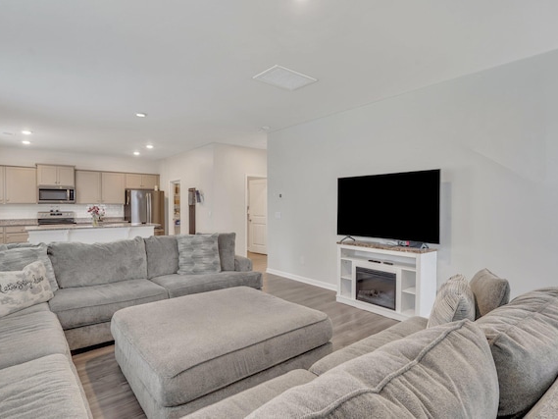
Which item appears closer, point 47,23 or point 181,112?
point 47,23

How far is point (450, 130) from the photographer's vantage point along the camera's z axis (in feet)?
11.2

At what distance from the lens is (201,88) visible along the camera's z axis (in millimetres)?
3755

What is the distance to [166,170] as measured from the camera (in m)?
9.17

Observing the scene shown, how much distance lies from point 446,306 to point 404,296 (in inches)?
93.4

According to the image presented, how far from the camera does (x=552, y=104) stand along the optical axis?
2734 mm

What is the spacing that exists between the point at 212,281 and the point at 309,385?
307 cm

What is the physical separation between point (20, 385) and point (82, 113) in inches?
170

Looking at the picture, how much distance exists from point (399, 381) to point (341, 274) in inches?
142

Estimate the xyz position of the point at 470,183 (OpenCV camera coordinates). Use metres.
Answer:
(2.01, -0.27, 3.25)

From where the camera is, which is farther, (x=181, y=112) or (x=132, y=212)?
(x=132, y=212)

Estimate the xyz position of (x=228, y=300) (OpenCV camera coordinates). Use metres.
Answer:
(-0.41, 0.75, 2.62)

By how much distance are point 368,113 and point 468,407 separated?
158 inches

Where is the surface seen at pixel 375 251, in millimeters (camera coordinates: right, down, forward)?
(1159, 507, 3770)

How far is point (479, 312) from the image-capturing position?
5.16 feet

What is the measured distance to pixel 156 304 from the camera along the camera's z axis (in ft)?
8.35

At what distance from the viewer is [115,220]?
8.82m

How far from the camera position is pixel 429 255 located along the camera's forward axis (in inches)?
133

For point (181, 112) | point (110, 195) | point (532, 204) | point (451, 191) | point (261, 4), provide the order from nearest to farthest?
1. point (261, 4)
2. point (532, 204)
3. point (451, 191)
4. point (181, 112)
5. point (110, 195)

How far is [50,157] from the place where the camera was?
793 centimetres

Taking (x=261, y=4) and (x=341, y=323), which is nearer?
(x=261, y=4)

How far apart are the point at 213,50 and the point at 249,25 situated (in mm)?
544

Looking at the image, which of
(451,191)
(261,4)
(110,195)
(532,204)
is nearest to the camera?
(261,4)
